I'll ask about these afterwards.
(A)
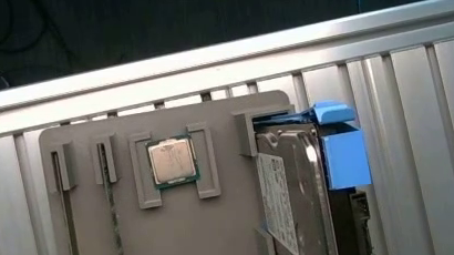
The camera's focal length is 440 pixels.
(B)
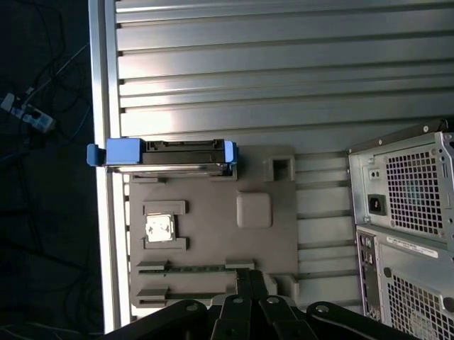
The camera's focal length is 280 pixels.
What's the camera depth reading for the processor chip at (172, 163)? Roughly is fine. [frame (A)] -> 345 millimeters
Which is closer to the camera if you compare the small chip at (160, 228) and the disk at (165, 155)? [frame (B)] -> the disk
